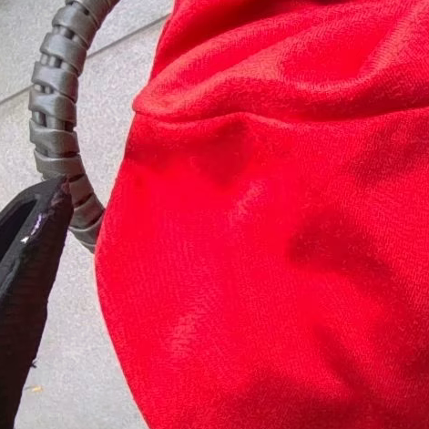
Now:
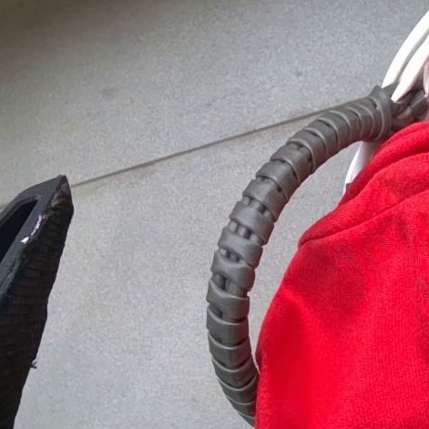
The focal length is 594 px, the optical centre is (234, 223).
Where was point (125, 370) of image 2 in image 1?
[79, 285]
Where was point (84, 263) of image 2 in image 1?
[18, 186]
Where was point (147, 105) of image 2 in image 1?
[47, 9]
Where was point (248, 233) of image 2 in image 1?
[63, 63]
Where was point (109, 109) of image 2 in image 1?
[10, 20]
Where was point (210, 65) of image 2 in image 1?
out of view
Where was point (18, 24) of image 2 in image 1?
out of view
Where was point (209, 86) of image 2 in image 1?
out of view
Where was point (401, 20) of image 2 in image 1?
out of view
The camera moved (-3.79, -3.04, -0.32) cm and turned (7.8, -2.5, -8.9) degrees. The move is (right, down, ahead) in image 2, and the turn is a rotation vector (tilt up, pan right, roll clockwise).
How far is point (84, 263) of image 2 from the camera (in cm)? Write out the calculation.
Same point in image 1: (18, 186)
Lens distortion: small
Corrected for the turn = (18, 186) rotated by (-7.8, 2.5, 8.9) degrees = (49, 236)
Parallax in x = 49 - 84 = -35 px
Pixels from centre = 49 - 234 = -185 px
Depth = (focal length * move right - pixels from centre * move ahead) / parallax = (594 * (-3.79) - (-185) * (-0.32)) / (-35) = (-2251.26 - 59.2) / (-35) = -2310.46 / (-35) = 66.0 cm
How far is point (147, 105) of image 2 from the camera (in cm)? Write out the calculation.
Same point in image 1: (47, 9)
Lens distortion: small
Corrected for the turn = (47, 9) rotated by (-7.8, 2.5, 8.9) degrees = (109, 76)
Parallax in x = 109 - 147 = -38 px
Pixels from centre = 109 - 234 = -125 px
Depth = (focal length * move right - pixels from centre * move ahead) / parallax = (594 * (-3.79) - (-125) * (-0.32)) / (-38) = (-2251.26 - 40) / (-38) = -2291.26 / (-38) = 60.3 cm
